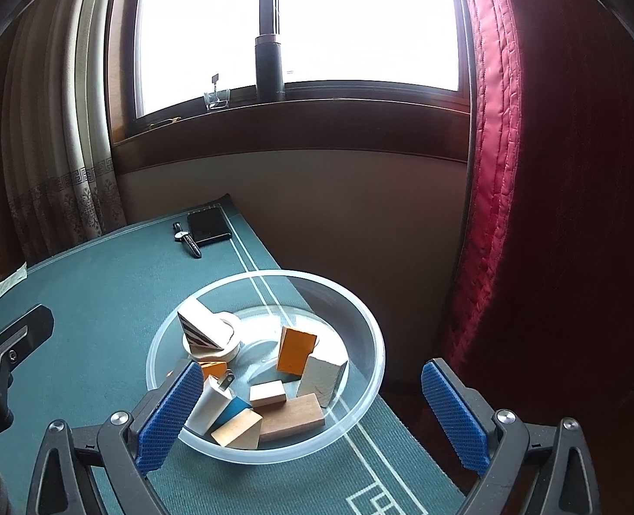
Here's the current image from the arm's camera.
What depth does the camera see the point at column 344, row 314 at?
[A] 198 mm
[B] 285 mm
B
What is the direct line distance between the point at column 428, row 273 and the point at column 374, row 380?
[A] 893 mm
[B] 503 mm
B
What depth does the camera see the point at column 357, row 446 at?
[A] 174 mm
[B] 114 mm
A
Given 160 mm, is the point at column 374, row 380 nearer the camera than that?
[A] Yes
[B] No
B
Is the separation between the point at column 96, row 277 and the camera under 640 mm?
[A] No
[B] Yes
B
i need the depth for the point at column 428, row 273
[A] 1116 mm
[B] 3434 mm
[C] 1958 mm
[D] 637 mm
D
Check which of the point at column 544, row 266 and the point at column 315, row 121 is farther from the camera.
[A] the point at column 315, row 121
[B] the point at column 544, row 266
A
